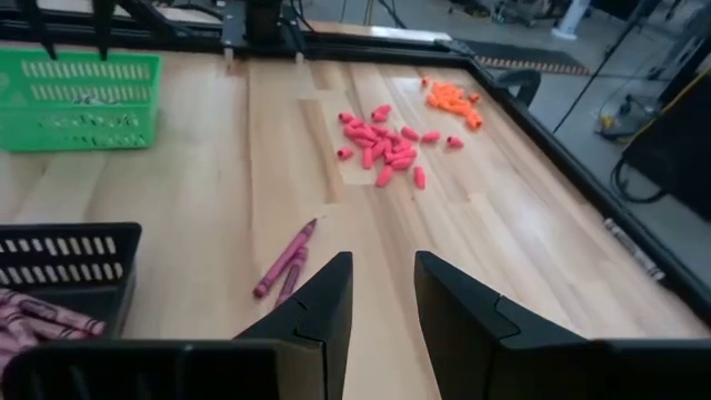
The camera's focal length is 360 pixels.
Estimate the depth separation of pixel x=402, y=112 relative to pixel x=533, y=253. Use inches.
6.2 inches
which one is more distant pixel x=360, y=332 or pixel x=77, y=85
Pixel x=77, y=85
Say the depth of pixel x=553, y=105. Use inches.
102.0 inches
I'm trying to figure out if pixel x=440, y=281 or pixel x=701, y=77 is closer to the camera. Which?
Pixel x=440, y=281
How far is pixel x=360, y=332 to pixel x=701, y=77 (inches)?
93.3 inches
